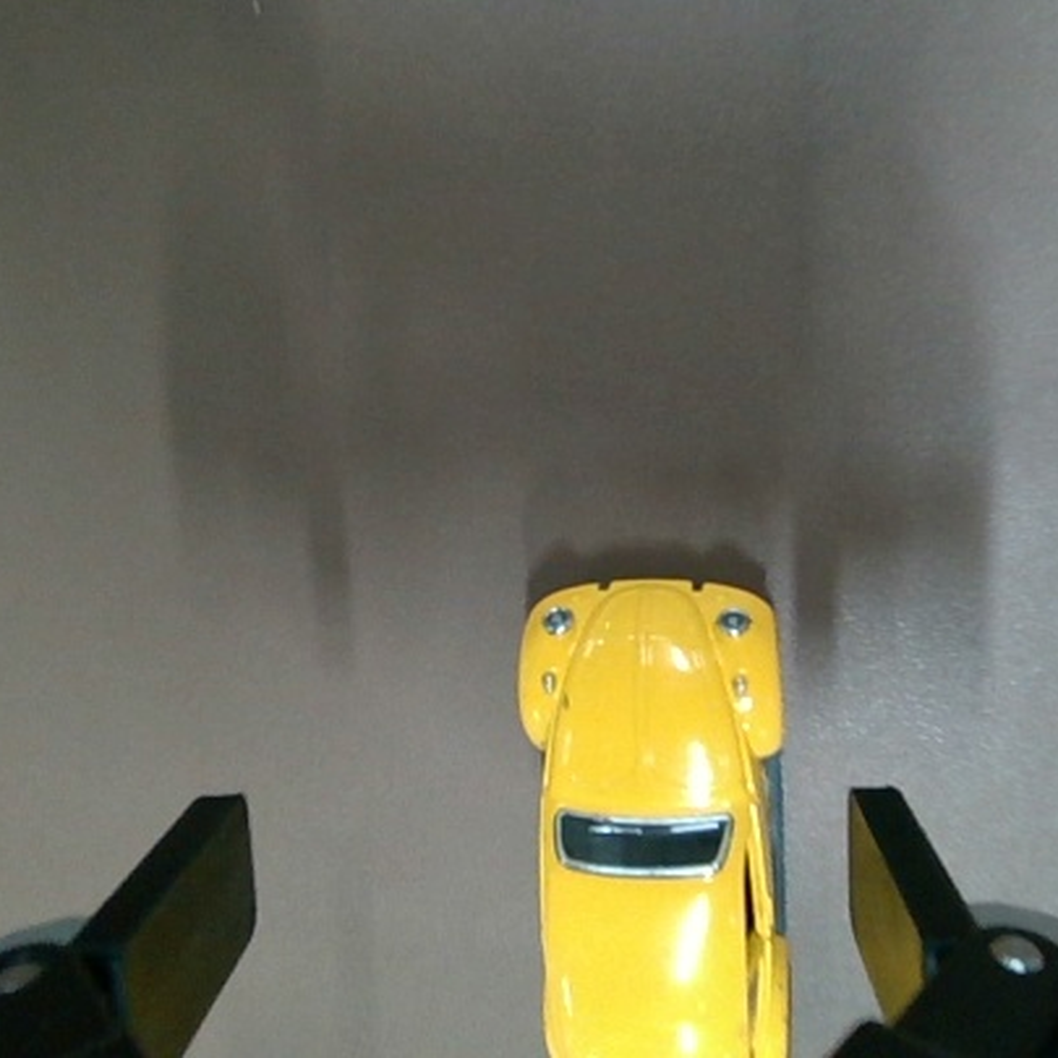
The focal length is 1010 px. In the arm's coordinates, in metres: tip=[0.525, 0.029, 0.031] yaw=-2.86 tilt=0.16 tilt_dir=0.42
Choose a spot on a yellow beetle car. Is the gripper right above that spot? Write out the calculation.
Yellow beetle car: pixel (651, 677)
Spot straight below the gripper: (553, 803)
Offset right in the picture ≈ 0.016 m
Offset up in the picture ≈ 0.022 m
Picture right, in the arm's axes = (cos(yaw), sin(yaw)) = (cos(-2.86), sin(-2.86)) = (-0.961, -0.278)
Picture up, in the arm's axes = (-sin(yaw), cos(yaw)) = (0.278, -0.961)
Move = offset right · picture right + offset up · picture up = 0.016 · (-0.961, -0.278) + 0.022 · (0.278, -0.961) = (-0.009, -0.026) m
New position = tip + move = (0.525, 0.029) + (-0.009, -0.026) = (0.516, 0.003) m
Length of the move = √((-0.009)² + (-0.026)²) = 0.028 m
Lined up (within 0.02 m)? 0.028 ≥ 0.02, so no
